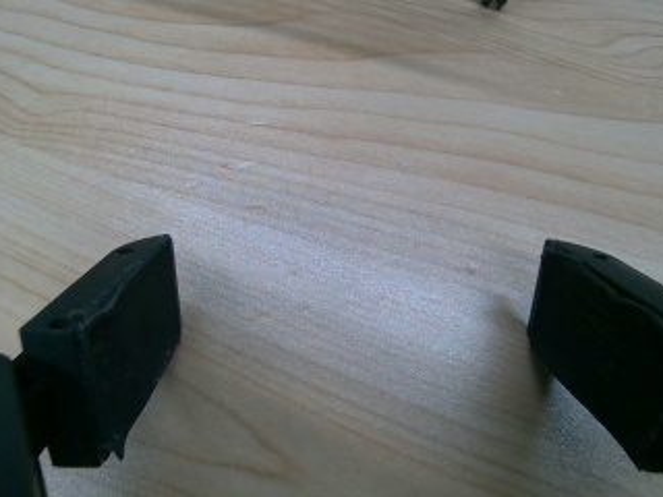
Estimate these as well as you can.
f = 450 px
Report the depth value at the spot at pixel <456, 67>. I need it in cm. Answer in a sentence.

The distance from the camera to the spot at pixel <456, 67> is 14.2cm.

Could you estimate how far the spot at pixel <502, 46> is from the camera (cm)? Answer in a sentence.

The photo places the spot at pixel <502, 46> at a depth of 14.7cm.

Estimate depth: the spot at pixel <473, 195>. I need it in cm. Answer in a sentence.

The distance between the lens and the spot at pixel <473, 195> is 12.0cm.

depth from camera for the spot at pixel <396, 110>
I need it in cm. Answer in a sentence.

The camera is separated from the spot at pixel <396, 110> by 13.2cm.

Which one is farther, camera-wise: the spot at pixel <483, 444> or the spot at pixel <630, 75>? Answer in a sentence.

Comparing the spot at pixel <630, 75> and the spot at pixel <483, 444>, the more distant object is the spot at pixel <630, 75>.

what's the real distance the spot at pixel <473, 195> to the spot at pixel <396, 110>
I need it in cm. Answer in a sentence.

Going straight from the spot at pixel <473, 195> to the spot at pixel <396, 110> covers 3.5cm.

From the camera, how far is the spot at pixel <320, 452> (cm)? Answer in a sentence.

In this image, the depth of the spot at pixel <320, 452> is roughly 9.0cm.

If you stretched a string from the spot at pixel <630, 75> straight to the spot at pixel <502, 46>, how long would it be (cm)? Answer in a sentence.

The distance of the spot at pixel <630, 75> from the spot at pixel <502, 46> is about 4.0cm.

